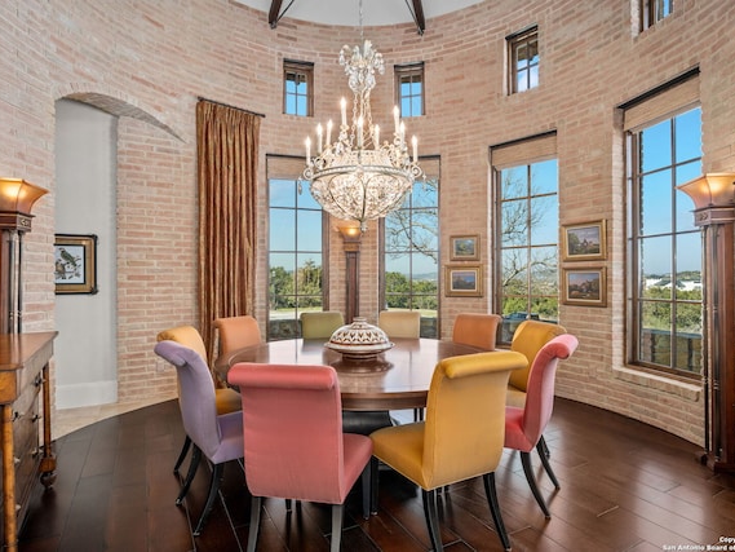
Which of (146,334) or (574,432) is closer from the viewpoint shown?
(574,432)

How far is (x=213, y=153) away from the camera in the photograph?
15.7 feet

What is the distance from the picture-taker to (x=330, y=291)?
5.65 meters

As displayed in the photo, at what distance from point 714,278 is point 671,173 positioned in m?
1.24

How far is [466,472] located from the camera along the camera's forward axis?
6.66 feet

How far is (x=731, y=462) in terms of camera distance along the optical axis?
2849mm

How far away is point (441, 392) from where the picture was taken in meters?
1.85

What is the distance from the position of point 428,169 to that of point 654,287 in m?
2.75

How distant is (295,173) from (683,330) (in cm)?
424

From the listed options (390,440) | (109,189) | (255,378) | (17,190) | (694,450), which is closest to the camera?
(255,378)

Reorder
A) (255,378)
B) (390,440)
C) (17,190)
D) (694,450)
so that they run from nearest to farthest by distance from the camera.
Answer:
(255,378)
(390,440)
(17,190)
(694,450)

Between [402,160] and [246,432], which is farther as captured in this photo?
[402,160]

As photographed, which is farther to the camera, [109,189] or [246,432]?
[109,189]

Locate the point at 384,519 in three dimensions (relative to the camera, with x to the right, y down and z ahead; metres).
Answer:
(0.09, 1.28, 2.34)

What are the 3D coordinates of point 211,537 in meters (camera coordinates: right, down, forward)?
(-0.77, 1.28, 2.17)

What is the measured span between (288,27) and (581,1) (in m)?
3.22

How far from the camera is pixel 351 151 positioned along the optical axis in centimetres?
312

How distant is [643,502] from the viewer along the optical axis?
249cm

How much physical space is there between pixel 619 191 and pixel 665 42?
1.23 m

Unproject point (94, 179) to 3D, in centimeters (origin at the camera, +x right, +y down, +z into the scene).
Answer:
(-269, -95, 433)

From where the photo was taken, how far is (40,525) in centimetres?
225

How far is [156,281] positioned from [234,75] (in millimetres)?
2462

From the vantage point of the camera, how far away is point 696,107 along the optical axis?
11.4 ft
